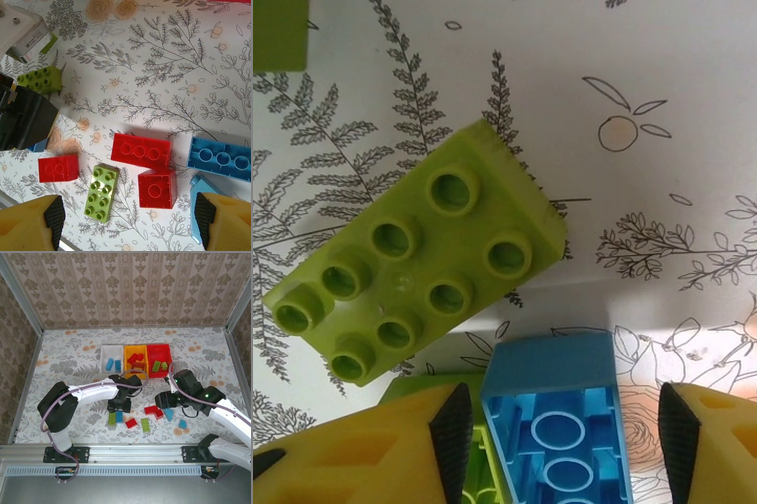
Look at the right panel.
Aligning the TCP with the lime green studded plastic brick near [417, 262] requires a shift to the left.
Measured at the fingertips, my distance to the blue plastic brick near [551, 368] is 0.9 cm.
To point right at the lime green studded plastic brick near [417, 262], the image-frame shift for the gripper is up.
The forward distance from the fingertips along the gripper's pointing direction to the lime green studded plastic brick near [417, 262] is 0.5 cm.
